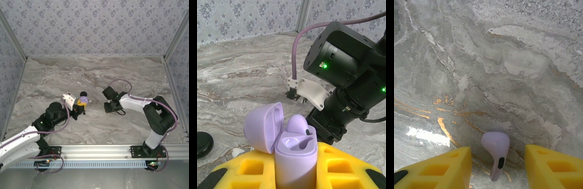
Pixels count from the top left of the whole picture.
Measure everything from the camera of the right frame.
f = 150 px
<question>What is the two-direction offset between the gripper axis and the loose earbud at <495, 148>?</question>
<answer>left 0.001 m, then up 0.009 m</answer>
